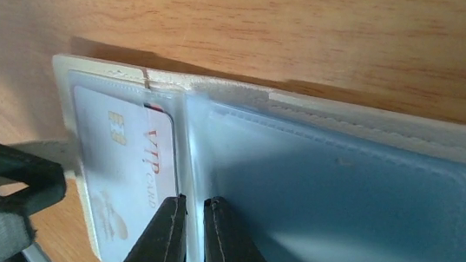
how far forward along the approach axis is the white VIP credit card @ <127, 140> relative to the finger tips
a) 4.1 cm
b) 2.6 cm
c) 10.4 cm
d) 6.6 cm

b

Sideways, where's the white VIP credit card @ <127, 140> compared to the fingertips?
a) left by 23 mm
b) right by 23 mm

a

